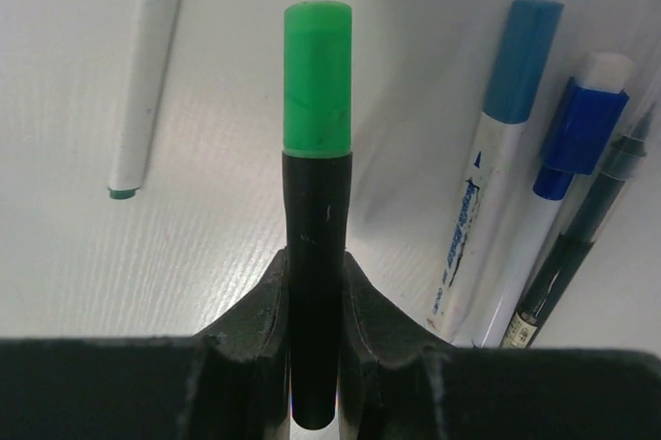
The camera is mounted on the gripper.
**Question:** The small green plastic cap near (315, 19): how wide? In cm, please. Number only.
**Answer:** 1.4

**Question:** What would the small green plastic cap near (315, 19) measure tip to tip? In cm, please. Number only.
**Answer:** 3.2

